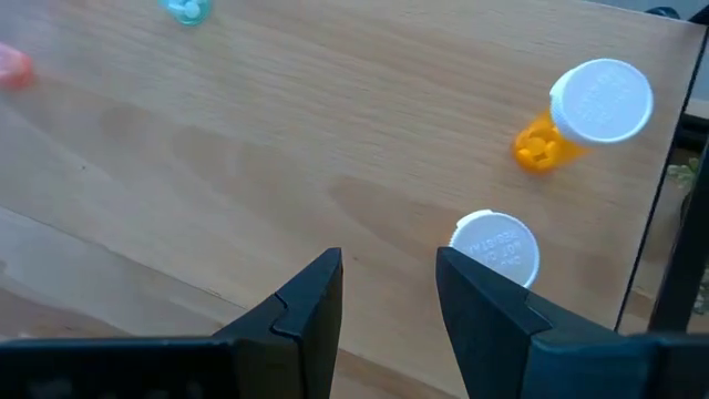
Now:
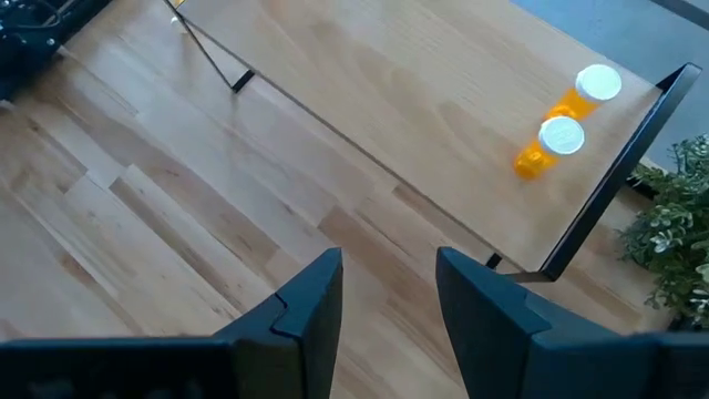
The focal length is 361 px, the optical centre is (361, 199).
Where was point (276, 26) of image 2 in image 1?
[50, 140]
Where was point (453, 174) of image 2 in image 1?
[387, 306]
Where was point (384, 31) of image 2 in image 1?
[209, 88]
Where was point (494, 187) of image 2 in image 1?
hidden
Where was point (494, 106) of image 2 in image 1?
[420, 159]
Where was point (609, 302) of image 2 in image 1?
hidden
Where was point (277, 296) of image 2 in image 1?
on the gripper
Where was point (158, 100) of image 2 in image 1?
[23, 240]
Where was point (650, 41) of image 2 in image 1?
out of view
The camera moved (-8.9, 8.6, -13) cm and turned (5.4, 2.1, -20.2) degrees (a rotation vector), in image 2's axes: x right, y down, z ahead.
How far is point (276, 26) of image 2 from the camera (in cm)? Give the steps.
Match in image 1: (50, 140)
Lens distortion: small
With the camera's turn undone = (50, 140) rotated by (-5.4, -2.1, 20.2) degrees = (69, 66)
Parallax in x = 69 − 276 = -207 px
Pixels from centre = 69 − 361 = -292 px
Depth = (focal length × move right − pixels from centre × move ahead) ÷ parallax = (361 × (-8.9) − (-292) × (-13)) ÷ (-207) = (-3212.9 − 3796) ÷ (-207) = -7008.9 ÷ (-207) = 33.9 cm
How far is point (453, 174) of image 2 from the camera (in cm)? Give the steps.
Match in image 1: (387, 306)
Lens distortion: small
With the camera's turn undone = (387, 306) rotated by (-5.4, -2.1, 20.2) degrees = (329, 344)
Parallax in y = 344 − 174 = 170 px
Pixels from centre = 344 − 199 = 145 px
Depth = (focal length × move down − pixels from centre × move ahead) ÷ parallax = (361 × 8.6 − 145 × (-13)) ÷ 170 = (3104.6 − (-1885)) ÷ 170 = 4989.6 ÷ 170 = 29.4 cm
